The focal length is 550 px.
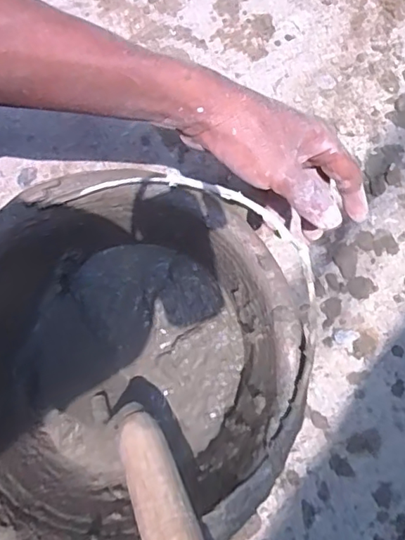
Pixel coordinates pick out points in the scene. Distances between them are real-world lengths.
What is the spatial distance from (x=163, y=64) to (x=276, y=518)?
0.407 metres

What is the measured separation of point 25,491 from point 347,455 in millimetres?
267

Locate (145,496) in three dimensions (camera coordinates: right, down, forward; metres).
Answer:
(-0.032, 0.123, 0.352)

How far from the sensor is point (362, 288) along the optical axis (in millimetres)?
536

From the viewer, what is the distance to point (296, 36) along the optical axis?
22.06 inches

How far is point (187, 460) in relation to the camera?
441 mm

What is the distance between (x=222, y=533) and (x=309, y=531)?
0.618 ft

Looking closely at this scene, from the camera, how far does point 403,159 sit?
550mm

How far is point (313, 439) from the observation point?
535 mm

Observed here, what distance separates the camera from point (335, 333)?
21.28 inches

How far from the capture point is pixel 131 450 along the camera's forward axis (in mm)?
373

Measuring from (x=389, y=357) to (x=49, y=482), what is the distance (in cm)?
30.6

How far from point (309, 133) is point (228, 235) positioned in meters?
0.090

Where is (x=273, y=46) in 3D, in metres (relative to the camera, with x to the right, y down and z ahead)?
(0.078, -0.245, 0.563)

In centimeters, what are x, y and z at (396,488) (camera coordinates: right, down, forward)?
(16.5, 17.5, 51.4)

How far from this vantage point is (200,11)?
57.0 centimetres

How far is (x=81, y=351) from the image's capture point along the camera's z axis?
493 mm
